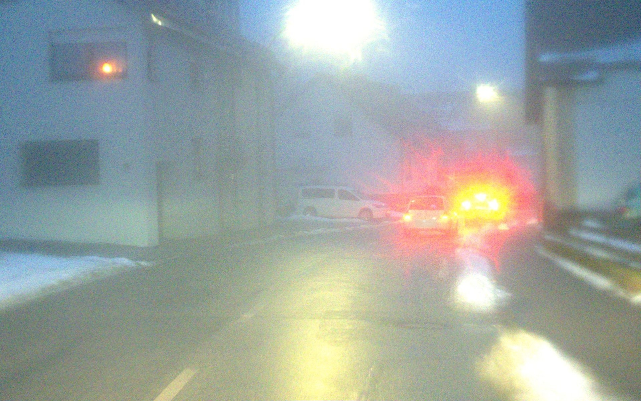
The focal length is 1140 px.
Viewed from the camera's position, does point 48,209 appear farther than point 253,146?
No

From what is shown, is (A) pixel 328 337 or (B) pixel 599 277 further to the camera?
(B) pixel 599 277

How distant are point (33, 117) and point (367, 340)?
19.3m

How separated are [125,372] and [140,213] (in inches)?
767

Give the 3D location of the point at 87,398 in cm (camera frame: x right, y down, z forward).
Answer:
(-164, 142, 812)

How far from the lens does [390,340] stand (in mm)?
11641

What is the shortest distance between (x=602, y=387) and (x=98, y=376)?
12.6ft

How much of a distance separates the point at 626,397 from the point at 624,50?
24.2 m

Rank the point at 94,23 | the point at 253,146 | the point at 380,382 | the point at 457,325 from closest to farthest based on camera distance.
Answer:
the point at 380,382 < the point at 457,325 < the point at 94,23 < the point at 253,146

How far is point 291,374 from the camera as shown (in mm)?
9170

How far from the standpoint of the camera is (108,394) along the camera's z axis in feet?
27.2

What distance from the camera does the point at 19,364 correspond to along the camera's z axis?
31.3 ft

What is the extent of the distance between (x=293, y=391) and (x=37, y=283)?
868 centimetres

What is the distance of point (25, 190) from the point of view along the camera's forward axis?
28884mm

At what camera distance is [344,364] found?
391 inches

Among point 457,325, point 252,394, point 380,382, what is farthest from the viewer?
point 457,325

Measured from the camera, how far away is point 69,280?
17119 mm

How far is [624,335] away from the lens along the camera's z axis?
11.2m

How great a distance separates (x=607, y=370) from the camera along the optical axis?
9.25m

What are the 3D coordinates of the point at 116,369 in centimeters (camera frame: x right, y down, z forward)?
(-165, 140, 933)

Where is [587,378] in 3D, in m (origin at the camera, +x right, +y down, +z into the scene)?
(1.98, 1.33, 8.41)

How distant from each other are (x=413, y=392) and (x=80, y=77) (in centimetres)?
2156

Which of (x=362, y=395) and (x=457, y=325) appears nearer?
(x=362, y=395)
